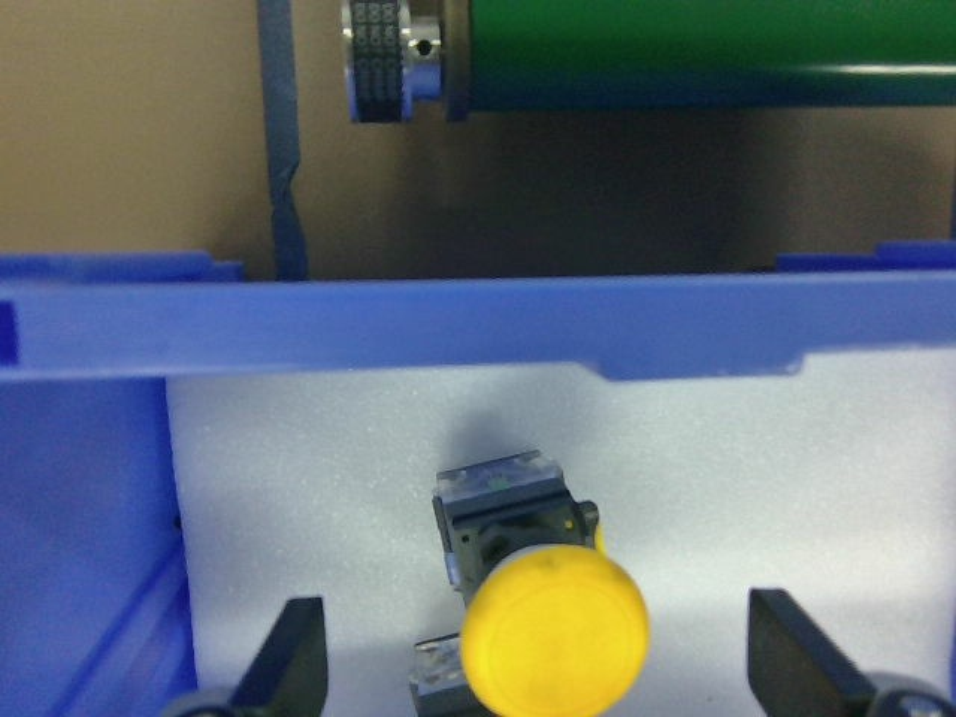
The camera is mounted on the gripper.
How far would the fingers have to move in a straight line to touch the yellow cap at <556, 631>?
2.0 cm

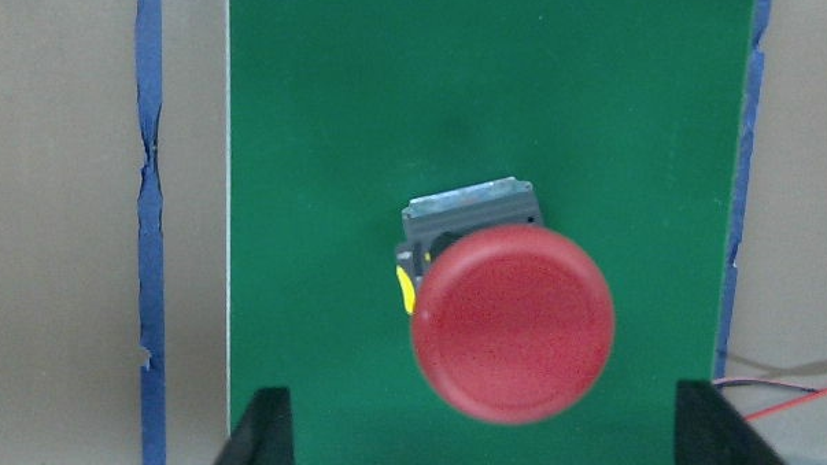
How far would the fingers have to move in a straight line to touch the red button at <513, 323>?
3.0 cm

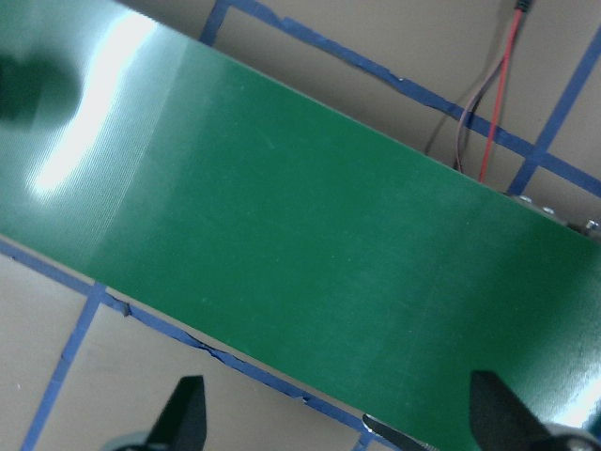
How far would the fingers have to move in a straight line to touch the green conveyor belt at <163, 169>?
15.0 cm

